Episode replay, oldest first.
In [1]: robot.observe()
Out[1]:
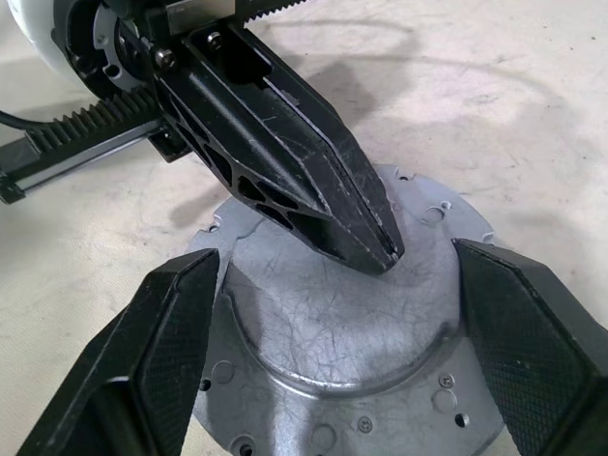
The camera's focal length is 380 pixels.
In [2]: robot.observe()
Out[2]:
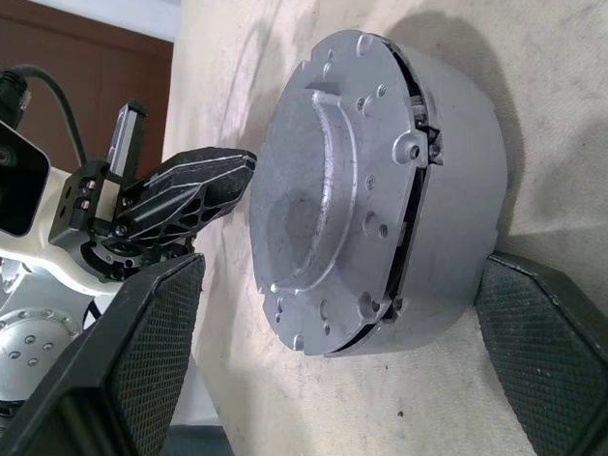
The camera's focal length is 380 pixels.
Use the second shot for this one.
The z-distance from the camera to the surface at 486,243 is 0.083 meters.
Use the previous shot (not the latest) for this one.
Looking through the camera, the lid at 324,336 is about 0.093 meters away.
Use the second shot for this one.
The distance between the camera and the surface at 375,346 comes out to 0.088 meters.
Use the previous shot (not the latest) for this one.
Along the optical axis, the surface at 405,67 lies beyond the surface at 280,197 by 0.109 meters.
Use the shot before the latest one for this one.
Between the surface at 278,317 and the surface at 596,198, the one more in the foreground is the surface at 278,317.
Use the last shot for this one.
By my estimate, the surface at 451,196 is 0.077 meters from the camera.
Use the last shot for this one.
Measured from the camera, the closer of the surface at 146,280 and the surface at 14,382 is the surface at 146,280.
